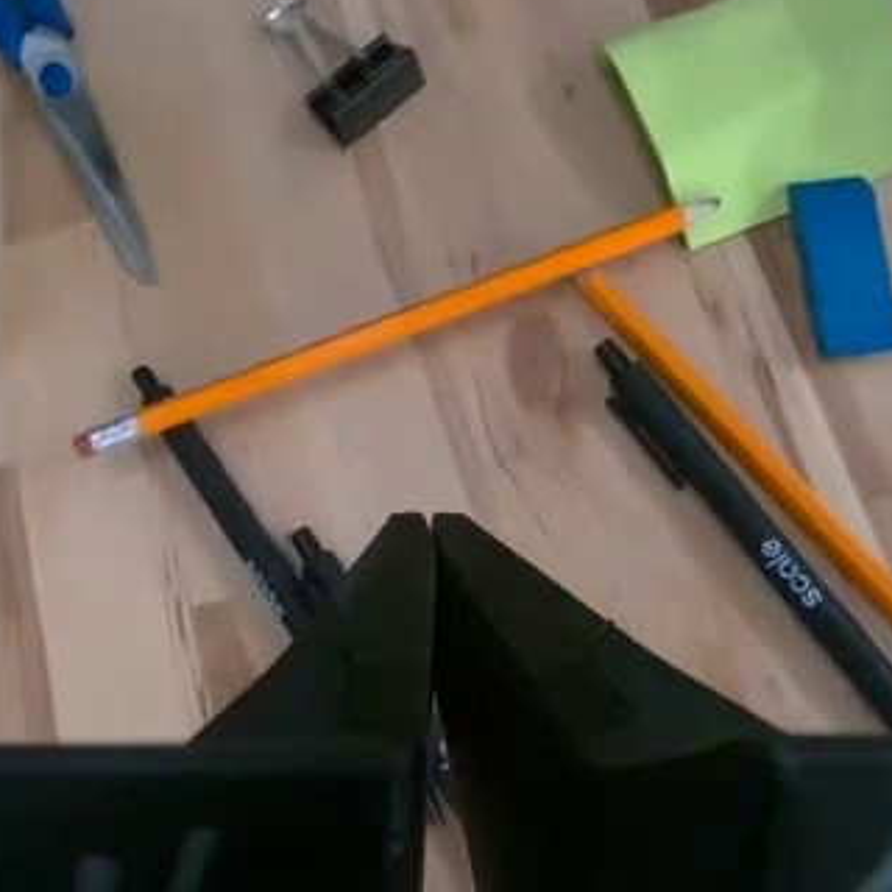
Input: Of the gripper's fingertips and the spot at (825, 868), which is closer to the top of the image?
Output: the gripper's fingertips
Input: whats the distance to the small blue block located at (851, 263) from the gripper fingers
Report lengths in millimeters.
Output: about 181 mm
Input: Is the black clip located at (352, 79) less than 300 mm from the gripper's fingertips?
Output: yes
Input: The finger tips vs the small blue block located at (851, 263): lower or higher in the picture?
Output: lower
